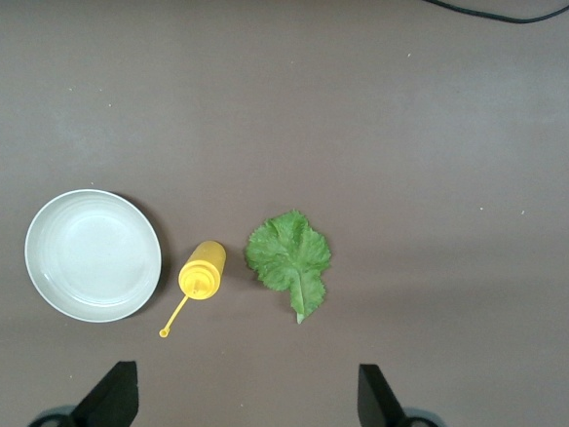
If you scanned the image starting at its right edge, which would you reach last, the yellow squeeze bottle at pixel 201,273 or the leaf?
The yellow squeeze bottle.
With image x growing to the right, if the target is the yellow squeeze bottle at pixel 201,273 and the gripper is at the leaf, is the error (target x minus gripper x) positive or negative?
Negative.
